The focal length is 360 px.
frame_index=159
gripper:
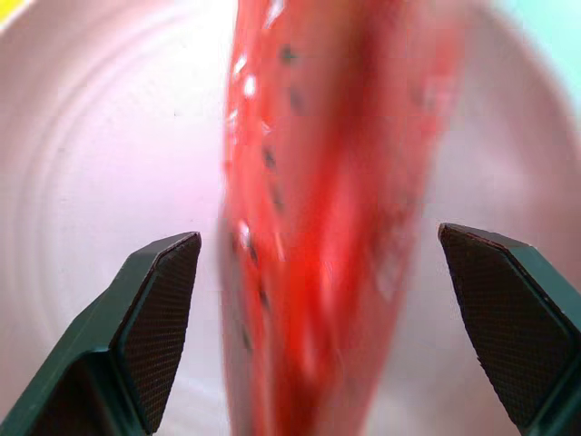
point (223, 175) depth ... 12.3 cm
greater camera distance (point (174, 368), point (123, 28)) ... Point (123, 28)
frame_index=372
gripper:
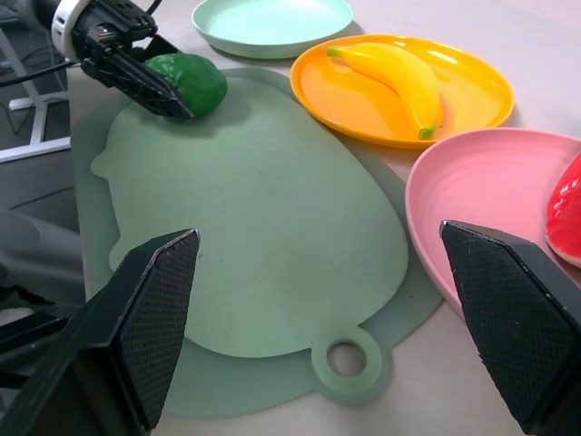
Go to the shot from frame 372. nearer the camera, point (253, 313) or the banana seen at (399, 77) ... Point (253, 313)
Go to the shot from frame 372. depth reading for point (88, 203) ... 24.6 cm
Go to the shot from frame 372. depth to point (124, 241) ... 22.1 cm
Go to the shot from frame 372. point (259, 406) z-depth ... 15.9 cm
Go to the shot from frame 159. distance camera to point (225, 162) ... 12.3 cm
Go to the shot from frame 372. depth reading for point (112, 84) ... 29.4 cm
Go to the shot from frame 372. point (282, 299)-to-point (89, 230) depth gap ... 3.7 cm
